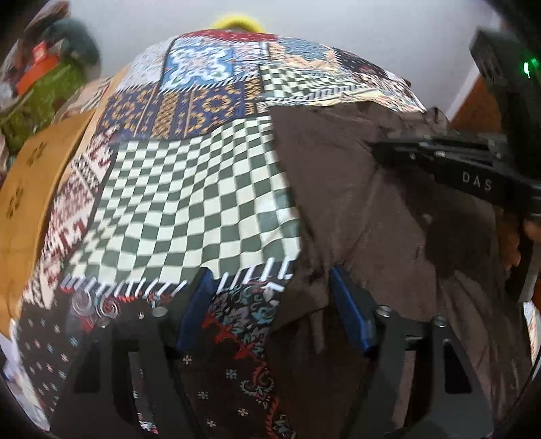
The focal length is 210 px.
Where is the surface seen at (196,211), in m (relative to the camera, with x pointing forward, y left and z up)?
(0.166, 0.062, 0.006)

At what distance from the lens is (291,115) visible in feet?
0.55

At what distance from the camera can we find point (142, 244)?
14.7cm

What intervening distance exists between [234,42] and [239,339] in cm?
52.5

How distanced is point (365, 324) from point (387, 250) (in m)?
0.06

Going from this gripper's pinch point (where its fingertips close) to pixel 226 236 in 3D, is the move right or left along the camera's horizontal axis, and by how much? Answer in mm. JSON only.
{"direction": "left", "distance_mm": 31}

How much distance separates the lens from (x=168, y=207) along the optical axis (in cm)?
17.6

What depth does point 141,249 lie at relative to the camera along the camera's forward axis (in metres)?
0.14

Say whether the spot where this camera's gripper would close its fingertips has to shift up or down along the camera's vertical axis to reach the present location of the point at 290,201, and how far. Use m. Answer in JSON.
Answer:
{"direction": "up", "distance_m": 0.047}

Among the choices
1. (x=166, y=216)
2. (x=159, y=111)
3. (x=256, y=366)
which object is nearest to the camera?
(x=256, y=366)

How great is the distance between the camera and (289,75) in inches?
11.34

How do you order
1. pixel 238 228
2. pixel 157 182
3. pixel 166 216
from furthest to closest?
1. pixel 157 182
2. pixel 166 216
3. pixel 238 228

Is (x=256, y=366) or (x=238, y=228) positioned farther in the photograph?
(x=238, y=228)

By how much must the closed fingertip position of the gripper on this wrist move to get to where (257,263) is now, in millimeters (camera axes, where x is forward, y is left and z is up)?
(-12, 7, 9)

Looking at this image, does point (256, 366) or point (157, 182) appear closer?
point (256, 366)

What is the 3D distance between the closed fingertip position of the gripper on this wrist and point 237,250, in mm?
26

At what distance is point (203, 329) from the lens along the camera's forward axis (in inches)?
3.87

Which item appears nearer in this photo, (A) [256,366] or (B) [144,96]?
(A) [256,366]

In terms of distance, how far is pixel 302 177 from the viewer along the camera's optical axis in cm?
13.1

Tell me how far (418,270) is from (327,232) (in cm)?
6.8

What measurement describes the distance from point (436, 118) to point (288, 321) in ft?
0.99

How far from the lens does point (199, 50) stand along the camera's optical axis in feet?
0.95

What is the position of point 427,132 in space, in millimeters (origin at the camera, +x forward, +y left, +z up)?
(183, -189, 103)

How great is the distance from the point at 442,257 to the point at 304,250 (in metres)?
0.10

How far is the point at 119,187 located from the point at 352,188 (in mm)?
231

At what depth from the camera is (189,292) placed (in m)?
0.09

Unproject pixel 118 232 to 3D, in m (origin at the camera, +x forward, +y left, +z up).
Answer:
(0.145, 0.133, -0.013)
